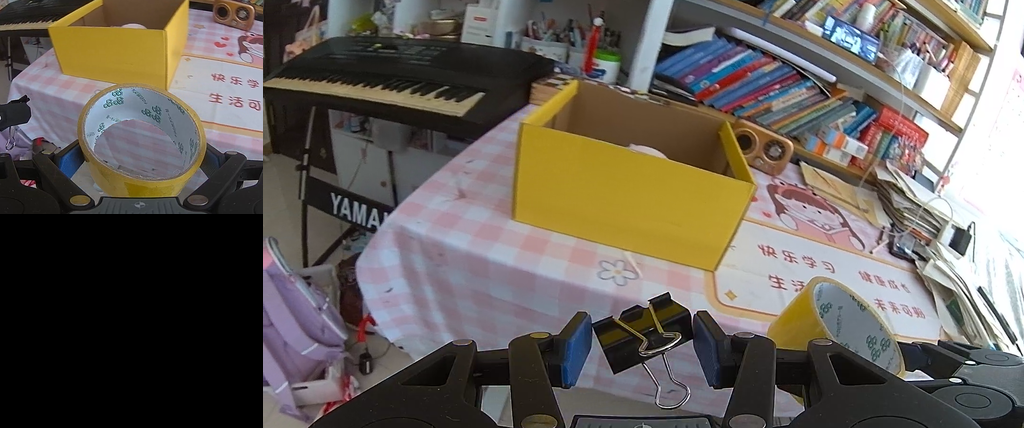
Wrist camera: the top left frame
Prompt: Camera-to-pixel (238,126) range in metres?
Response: 0.275

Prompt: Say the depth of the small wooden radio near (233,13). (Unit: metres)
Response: 0.499

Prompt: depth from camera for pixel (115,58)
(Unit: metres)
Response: 0.334

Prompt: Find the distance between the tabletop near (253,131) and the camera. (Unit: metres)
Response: 0.264

